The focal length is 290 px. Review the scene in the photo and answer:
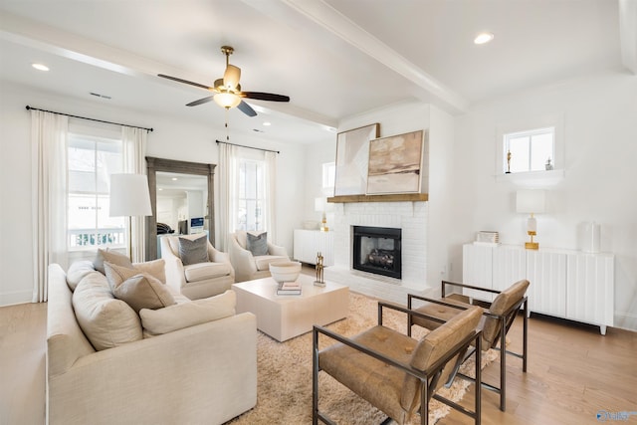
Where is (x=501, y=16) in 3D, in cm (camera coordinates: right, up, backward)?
(144, 155, -229)

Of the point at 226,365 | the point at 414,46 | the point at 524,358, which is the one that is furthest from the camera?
the point at 414,46

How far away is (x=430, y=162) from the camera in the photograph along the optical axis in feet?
12.8

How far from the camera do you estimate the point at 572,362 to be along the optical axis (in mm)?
2396

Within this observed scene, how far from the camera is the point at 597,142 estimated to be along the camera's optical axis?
3246 mm

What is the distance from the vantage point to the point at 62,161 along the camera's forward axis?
3984 mm

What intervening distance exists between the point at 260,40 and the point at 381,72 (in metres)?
1.20

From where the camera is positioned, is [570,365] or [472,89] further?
[472,89]

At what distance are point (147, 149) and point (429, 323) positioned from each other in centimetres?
478

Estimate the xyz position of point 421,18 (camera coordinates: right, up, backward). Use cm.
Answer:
(82, 155, -232)

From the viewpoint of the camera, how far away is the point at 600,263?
115 inches

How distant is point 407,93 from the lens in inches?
137

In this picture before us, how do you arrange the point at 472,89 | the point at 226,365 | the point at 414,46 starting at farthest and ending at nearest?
the point at 472,89, the point at 414,46, the point at 226,365

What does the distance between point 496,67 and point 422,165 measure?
4.38 feet

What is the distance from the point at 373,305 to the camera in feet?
12.3

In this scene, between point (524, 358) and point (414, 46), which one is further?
point (414, 46)

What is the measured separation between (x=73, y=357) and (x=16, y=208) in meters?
3.81

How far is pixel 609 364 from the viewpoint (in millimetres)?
2365

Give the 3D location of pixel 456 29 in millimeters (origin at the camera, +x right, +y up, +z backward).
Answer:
(1167, 1551, -2461)

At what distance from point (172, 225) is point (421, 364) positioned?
4.81 meters

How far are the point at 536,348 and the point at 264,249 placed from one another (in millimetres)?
3740

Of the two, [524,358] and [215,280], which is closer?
[524,358]

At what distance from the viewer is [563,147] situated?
11.3ft
